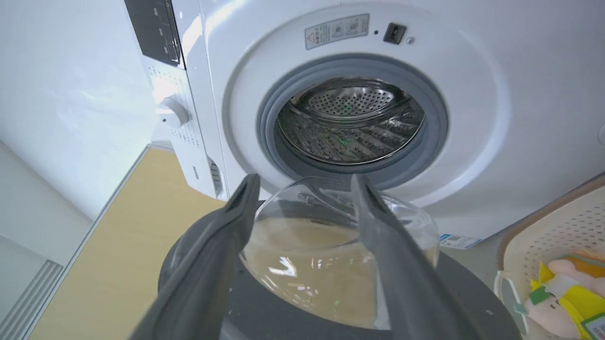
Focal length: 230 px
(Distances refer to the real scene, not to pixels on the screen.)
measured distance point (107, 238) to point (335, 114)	112.5 centimeters
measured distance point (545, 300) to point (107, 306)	128.0 centimeters
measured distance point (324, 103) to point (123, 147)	129.4 centimeters
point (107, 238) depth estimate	101.2 centimeters
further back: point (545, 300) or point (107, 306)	point (107, 306)
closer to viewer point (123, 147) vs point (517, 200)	point (517, 200)
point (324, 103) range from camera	82.3 centimeters
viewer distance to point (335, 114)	85.0 centimeters
